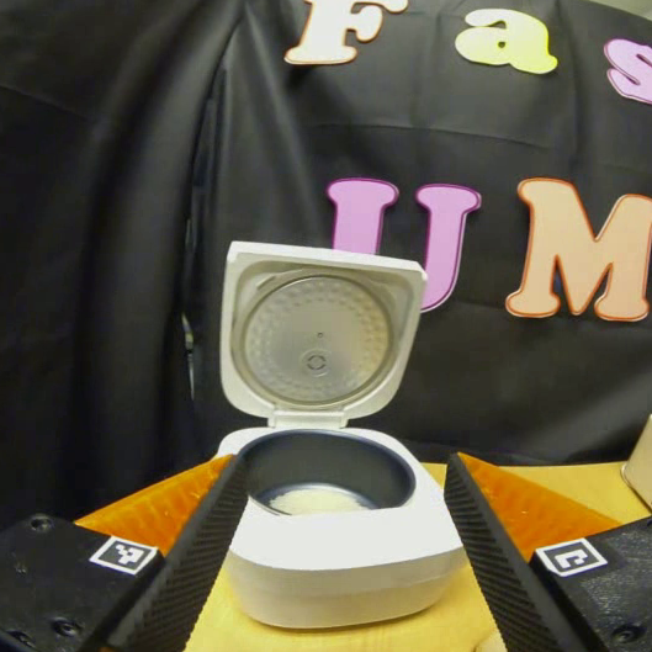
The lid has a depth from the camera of 45.1 cm.
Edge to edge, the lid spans 22.8 cm.
